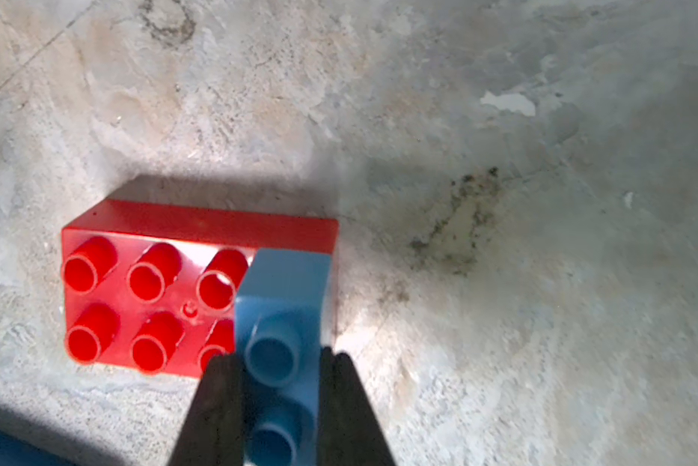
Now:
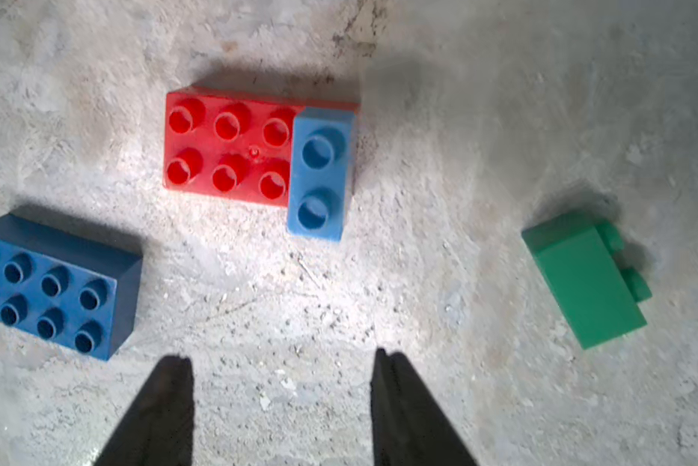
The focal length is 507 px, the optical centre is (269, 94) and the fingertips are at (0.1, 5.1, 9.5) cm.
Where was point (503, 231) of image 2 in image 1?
out of view
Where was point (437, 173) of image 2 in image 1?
[548, 441]
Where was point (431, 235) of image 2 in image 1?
out of view
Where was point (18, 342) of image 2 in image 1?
out of view
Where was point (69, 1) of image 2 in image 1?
[33, 145]
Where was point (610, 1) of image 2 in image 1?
out of view
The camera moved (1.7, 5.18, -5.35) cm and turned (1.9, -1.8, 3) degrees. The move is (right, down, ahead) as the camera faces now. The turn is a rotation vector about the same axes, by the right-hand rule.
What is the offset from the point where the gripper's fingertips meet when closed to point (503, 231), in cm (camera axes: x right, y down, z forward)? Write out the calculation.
Match in image 1: out of view, so can't triangulate
Estimated depth: about 16.5 cm
Right of the camera: about 7.6 cm
Down from the camera: about 4.2 cm
Offset = (right, down, depth) - fingertips = (7.6, 4.2, 16.5) - (0.1, 5.1, 9.5) = (7.5, -0.9, 7.0) cm
If I closed now, would that point be between the fingertips? no
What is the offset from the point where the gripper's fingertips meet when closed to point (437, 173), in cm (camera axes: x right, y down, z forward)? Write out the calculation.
Match in image 1: (548, 441)
Lens distortion: small
Corrected for the turn = (548, 441) rotated by (-1.9, 1.8, -3) degrees = (595, 457)
Disparity in y = 457 - 173 = 284 px
Pixels from centre = 457 - 94 = 363 px
Depth = (focal length * move down - pixels from centre * move ahead) / disparity = (507 * 5.18 - 363 * (-5.35)) / 284 = (2626.26 - (-1942.05)) / 284 = 4568.31 / 284 = 16.1 cm
Right of the camera: about 5.3 cm
Down from the camera: about 2.3 cm
Offset = (right, down, depth) - fingertips = (5.3, 2.3, 16.1) - (0.1, 5.1, 9.5) = (5.2, -2.8, 6.6) cm
If I closed now, would that point be between the fingertips? no
